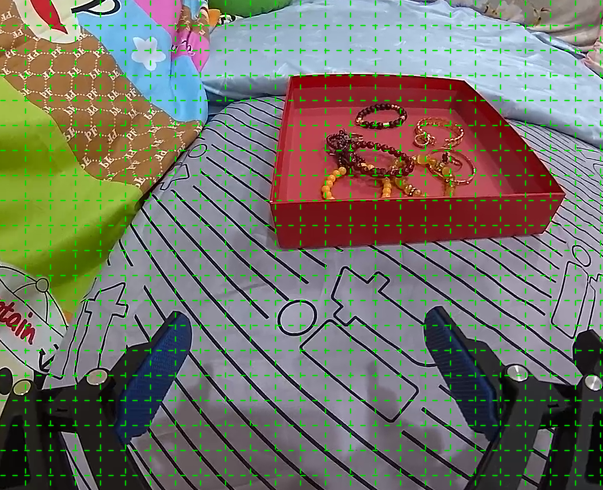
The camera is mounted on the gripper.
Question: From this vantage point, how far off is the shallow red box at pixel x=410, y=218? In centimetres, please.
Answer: 20.4

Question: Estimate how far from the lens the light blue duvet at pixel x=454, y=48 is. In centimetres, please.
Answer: 46.6

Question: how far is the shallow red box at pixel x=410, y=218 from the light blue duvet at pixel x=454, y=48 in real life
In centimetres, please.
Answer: 51.0

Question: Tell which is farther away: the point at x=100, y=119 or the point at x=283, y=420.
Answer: point at x=100, y=119

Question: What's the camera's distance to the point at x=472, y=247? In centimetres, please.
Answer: 21.8

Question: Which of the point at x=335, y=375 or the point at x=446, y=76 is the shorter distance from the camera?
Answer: point at x=335, y=375

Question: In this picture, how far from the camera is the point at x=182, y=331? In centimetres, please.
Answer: 10.9

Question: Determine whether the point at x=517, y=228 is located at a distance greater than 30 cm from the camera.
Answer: no

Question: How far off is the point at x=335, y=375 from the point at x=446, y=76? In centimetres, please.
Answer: 42.4

